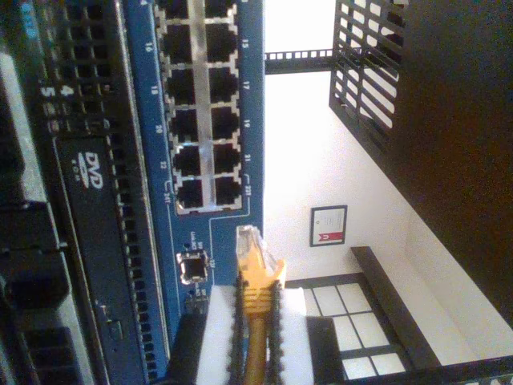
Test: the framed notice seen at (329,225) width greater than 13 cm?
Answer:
yes
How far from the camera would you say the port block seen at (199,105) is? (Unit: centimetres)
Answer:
Looking through the camera, the port block seen at (199,105) is about 16.9 cm away.
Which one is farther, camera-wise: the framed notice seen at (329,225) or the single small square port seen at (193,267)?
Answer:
Of the two, the framed notice seen at (329,225) and the single small square port seen at (193,267), the farther is the framed notice.
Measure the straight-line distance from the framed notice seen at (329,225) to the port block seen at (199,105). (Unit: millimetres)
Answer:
Taking depth into account, the framed notice seen at (329,225) and the port block seen at (199,105) are 3404 mm apart.
